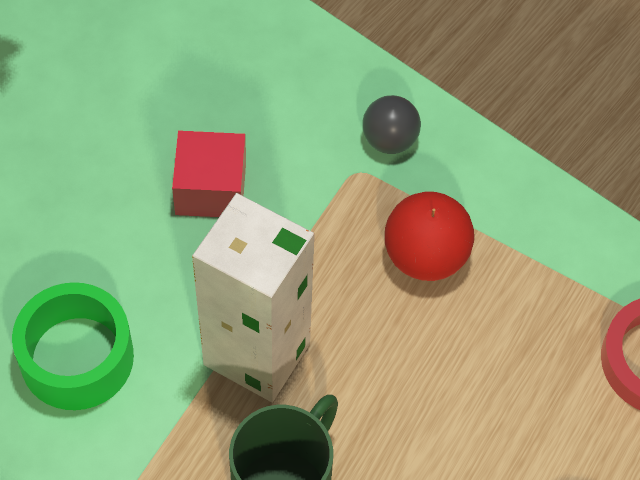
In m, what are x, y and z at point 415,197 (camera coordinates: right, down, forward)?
(0.083, -0.037, 1.348)

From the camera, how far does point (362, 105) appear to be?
4.828 feet

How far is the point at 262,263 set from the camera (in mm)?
1158

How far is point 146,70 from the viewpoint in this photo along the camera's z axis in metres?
1.485

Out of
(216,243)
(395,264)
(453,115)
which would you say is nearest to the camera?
(216,243)

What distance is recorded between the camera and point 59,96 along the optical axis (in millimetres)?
1469

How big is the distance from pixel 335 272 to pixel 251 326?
0.626ft

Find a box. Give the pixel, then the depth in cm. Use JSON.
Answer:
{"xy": [254, 296], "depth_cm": 115.9}

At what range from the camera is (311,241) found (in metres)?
1.176

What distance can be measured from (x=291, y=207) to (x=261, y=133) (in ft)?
0.279

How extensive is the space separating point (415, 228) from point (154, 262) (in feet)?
0.786

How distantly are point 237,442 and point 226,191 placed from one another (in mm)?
256

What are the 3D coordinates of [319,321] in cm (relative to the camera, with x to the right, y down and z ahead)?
(0.0, 7.2, 136.0)

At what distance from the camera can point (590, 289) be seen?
138.2 centimetres

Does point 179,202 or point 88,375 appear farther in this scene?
point 179,202

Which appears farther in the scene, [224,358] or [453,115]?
[453,115]

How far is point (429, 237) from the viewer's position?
1.324m

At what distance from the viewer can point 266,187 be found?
1426 millimetres
